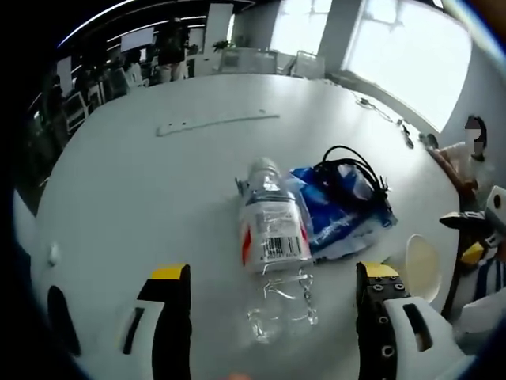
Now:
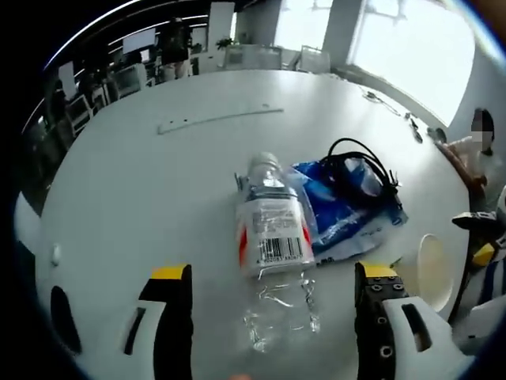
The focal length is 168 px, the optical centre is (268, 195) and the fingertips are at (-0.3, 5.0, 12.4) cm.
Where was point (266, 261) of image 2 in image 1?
[270, 257]
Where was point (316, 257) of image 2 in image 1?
[313, 255]
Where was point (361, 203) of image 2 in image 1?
[353, 206]
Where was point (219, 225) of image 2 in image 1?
[220, 226]
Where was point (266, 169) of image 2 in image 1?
[266, 174]
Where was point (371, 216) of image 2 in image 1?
[362, 218]
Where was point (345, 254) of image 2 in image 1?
[339, 254]
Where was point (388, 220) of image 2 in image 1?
[379, 222]
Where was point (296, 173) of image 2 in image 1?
[293, 178]
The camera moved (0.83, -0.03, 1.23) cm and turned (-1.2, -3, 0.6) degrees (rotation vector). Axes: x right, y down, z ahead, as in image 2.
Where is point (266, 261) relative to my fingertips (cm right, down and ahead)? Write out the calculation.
Same point in image 1: (270, 257)
Lens distortion: small
Without the rotation = (270, 257) rotated by (1.2, 3, -0.6) degrees = (279, 253)
Shift in x = 279 − 266 = 13 px
Pixels from centre = 279 − 268 = 11 px
Depth = (focal length × move right − pixels from centre × move ahead) ÷ shift = (168 × 0.83 − 11 × 1.23) ÷ 13 = (139.44 − 13.53) ÷ 13 = 125.91 ÷ 13 = 9.7 cm
Right of the camera ≈ -0.1 cm
Down from the camera ≈ 4.0 cm
Offset = (right, down, depth) − fingertips = (-0.1, 4.0, 9.7) − (-0.3, 5.0, 12.4) = (0.2, -1.0, -2.7) cm
Is that point where the fingertips would close? maybe
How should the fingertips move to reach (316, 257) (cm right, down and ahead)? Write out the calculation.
Same point in image 1: (313, 255)
Lens distortion: small
Without the rotation = (313, 255) rotated by (1.2, 3, -0.6) degrees = (323, 251)
Shift in x = 323 − 316 = 7 px, too small to triangulate
Depth by eye ≈ 15.0 cm
Right of the camera ≈ 4.6 cm
Down from the camera ≈ 6.0 cm
Offset = (right, down, depth) − fingertips = (4.6, 6.0, 15.0) − (-0.3, 5.0, 12.4) = (4.9, 1.0, 2.6) cm
Is that point where the fingertips would close? no
